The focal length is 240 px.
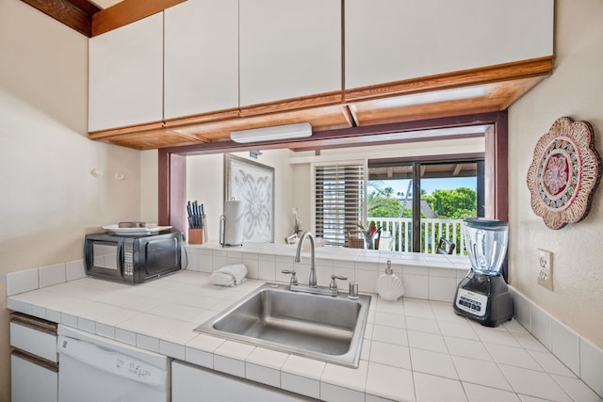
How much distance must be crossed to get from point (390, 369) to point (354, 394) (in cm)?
14

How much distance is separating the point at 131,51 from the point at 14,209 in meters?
1.02

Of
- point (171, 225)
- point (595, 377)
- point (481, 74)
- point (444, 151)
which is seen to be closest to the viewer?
point (595, 377)

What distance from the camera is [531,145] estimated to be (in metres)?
0.89

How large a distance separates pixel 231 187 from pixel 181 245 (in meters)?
0.77

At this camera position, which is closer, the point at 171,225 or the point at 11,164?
the point at 11,164

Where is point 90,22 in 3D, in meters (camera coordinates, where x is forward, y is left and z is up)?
(1.50, 1.30, 1.11)

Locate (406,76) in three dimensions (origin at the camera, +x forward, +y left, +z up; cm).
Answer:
(88, -38, 45)

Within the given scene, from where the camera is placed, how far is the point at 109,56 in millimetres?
1439

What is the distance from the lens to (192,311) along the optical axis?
1.05 metres

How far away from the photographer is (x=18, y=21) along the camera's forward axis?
47.2 inches

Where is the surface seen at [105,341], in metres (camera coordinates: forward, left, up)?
(0.93, 0.75, -0.54)

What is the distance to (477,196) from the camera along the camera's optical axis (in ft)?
11.4

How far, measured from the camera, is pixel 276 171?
3512 mm

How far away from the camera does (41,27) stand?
4.23 ft

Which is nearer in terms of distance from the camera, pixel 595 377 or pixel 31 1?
pixel 595 377

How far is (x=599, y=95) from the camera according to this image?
0.60 m

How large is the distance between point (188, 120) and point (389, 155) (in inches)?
129

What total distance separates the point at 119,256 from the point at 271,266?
0.85 meters

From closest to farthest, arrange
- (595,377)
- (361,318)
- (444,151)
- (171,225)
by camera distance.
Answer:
(595,377) → (361,318) → (171,225) → (444,151)

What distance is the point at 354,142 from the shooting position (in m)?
1.40

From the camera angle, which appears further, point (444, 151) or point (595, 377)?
point (444, 151)

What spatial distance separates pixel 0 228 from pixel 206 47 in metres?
1.31
